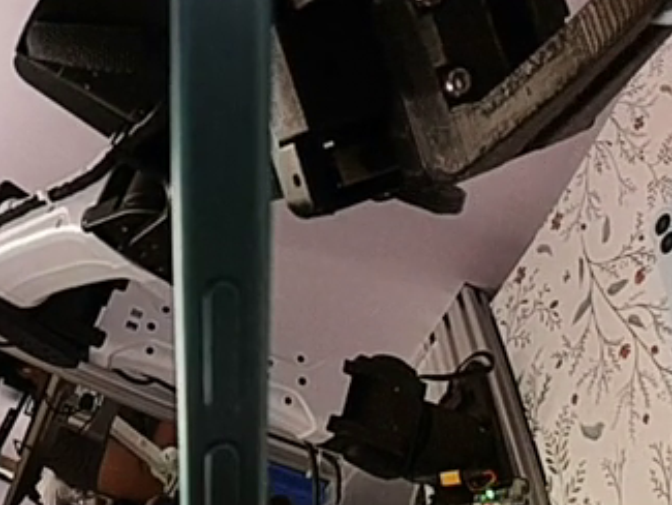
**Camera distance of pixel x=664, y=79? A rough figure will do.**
0.54 m

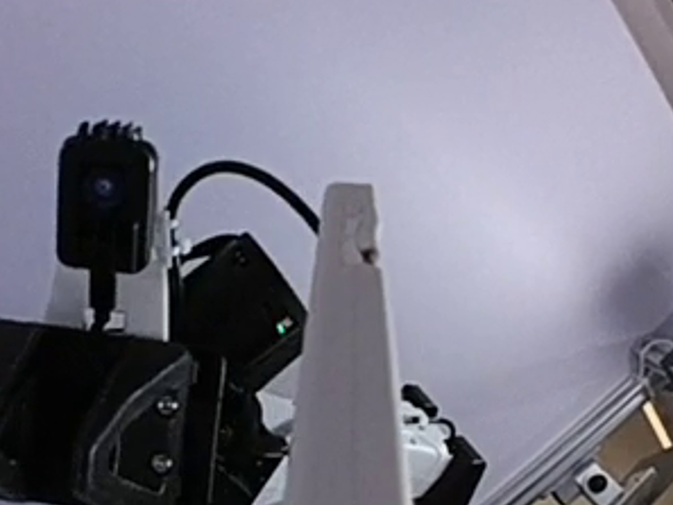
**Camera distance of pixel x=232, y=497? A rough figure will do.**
0.39 m

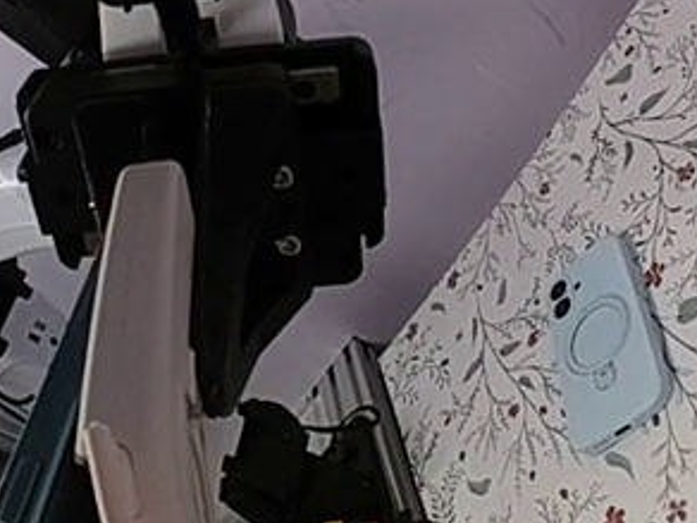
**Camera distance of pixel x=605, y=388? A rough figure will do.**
0.50 m

